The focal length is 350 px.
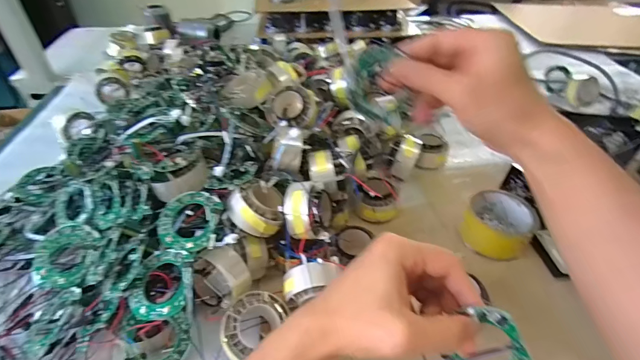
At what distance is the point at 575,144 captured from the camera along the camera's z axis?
248 mm

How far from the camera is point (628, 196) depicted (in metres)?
0.237

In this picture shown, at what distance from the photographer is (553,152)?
258mm

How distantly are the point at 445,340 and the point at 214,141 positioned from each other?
36.8cm

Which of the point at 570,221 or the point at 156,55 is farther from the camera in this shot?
the point at 156,55

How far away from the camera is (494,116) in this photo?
0.884ft

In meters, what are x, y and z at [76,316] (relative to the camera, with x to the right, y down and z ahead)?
(-0.243, 0.136, 0.349)

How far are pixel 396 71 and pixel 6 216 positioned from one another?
53.9 centimetres

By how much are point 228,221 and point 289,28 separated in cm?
75.6

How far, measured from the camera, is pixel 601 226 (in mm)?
249

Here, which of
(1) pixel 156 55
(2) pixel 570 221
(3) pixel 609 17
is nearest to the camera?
(2) pixel 570 221

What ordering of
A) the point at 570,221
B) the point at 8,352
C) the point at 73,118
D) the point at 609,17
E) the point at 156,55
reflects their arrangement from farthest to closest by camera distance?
the point at 609,17 > the point at 156,55 > the point at 73,118 > the point at 8,352 > the point at 570,221

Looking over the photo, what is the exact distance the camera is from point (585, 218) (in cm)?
25.6

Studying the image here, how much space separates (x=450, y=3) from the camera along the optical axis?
197.3 centimetres

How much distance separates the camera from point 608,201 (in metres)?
0.243

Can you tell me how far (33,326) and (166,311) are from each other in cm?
16.6

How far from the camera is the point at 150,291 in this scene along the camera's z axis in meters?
0.347

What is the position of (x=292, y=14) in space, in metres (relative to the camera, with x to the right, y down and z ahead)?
(-0.076, -0.459, 0.971)

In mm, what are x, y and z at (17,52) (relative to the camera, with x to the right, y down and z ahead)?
(-674, -284, 777)

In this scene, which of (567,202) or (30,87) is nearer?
(567,202)

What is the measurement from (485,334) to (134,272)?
1.417ft

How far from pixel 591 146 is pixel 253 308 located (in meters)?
0.318

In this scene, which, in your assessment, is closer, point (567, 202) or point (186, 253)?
point (567, 202)
